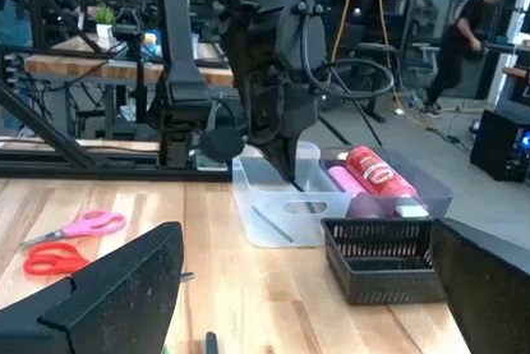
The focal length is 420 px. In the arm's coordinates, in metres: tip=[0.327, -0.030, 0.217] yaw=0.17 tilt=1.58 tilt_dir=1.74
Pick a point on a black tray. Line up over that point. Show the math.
Black tray: at (377, 249)
Where the gripper would land: below the image
Error right in the image: about 0.133 m
Error up in the image: about 0.371 m
Image right, in the arm's axes = (cos(yaw), sin(yaw)) = (cos(0.17), sin(0.17)) = (0.986, 0.169)
Image up, in the arm's axes = (-sin(yaw), cos(yaw)) = (-0.169, 0.986)
Move = error right * image right + error up * image up = 0.133 * (0.986, 0.169) + 0.371 * (-0.169, 0.986) = (0.068, 0.388) m
Goal = tip + move = (0.327, -0.030) + (0.068, 0.388) = (0.395, 0.358) m
Length of the move = sqrt(0.068^2 + 0.388^2) = 0.394 m
Lined up before the move (within 0.02 m)? 0.394 >= 0.02, so no
